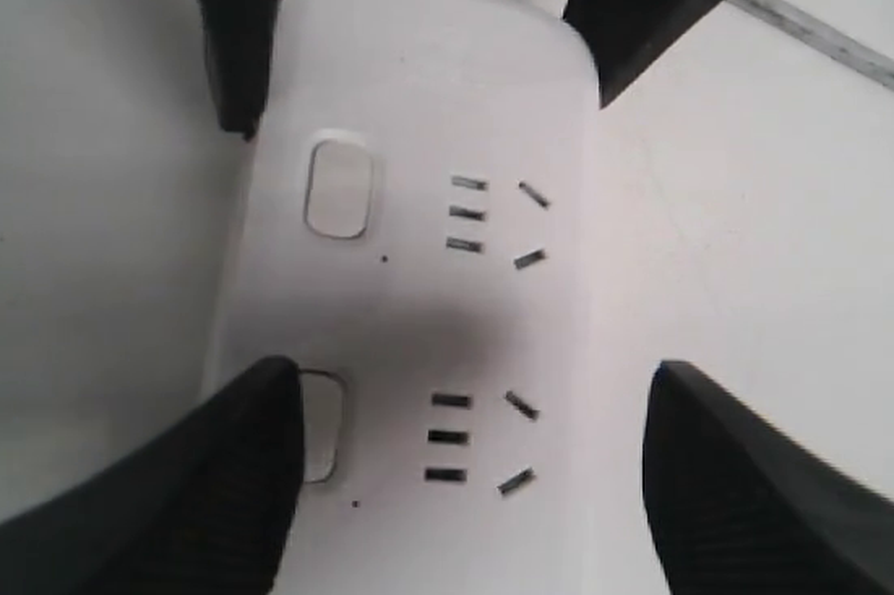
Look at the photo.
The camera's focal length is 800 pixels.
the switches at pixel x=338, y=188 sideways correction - left: 2.4 centimetres
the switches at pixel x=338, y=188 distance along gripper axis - 3.5 centimetres
